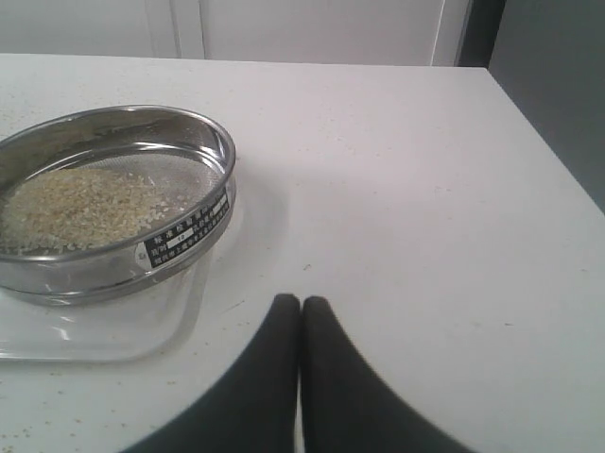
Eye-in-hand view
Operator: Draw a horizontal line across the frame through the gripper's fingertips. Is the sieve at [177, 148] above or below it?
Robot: above
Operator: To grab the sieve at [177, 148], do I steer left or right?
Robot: left
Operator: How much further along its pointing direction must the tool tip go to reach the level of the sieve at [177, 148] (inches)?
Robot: 13.4 in
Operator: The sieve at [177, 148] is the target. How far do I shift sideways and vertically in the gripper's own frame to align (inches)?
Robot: left 4.5 in, down 1.3 in
